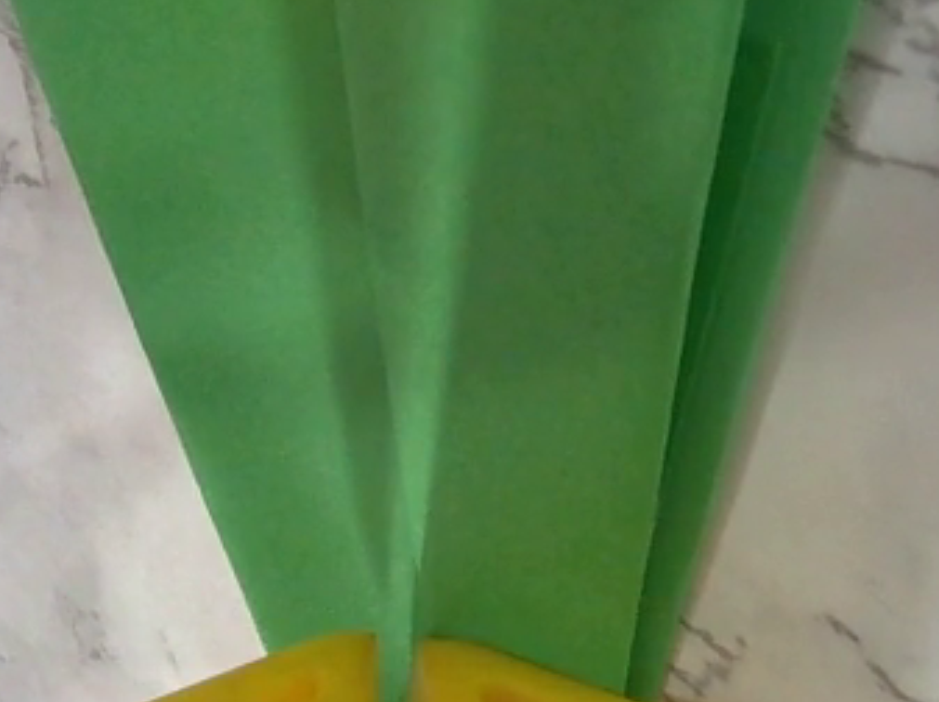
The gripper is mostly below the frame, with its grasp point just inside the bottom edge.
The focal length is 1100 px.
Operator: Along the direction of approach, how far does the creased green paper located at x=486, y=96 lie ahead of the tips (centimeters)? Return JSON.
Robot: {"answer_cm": 0.9}
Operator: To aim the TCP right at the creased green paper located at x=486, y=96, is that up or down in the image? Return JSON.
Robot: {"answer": "up"}
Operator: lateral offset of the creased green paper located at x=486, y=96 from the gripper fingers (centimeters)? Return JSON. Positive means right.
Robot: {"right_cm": 0.6}
